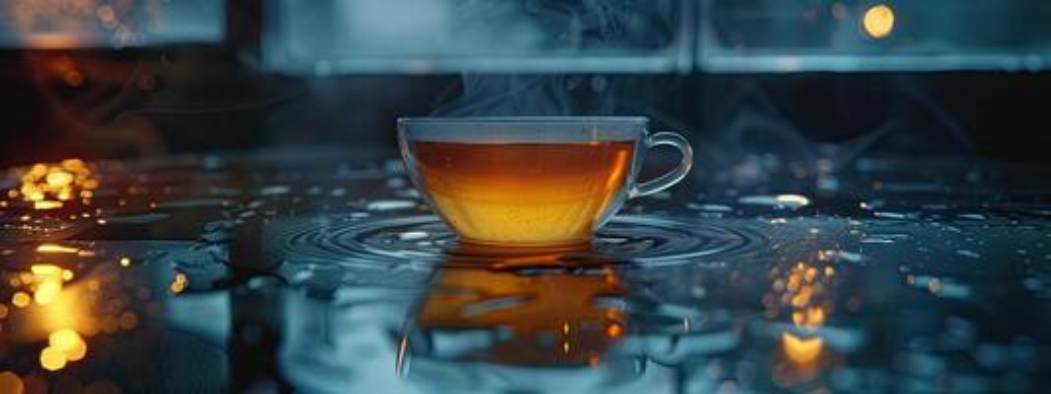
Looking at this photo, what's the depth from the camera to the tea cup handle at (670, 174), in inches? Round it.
30 inches.
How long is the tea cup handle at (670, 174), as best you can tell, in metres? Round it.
0.03 metres.
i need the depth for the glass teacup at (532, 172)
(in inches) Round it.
28 inches.
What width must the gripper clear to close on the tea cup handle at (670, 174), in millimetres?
21 millimetres.
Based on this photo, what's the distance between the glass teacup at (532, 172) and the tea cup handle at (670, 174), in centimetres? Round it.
8 centimetres.
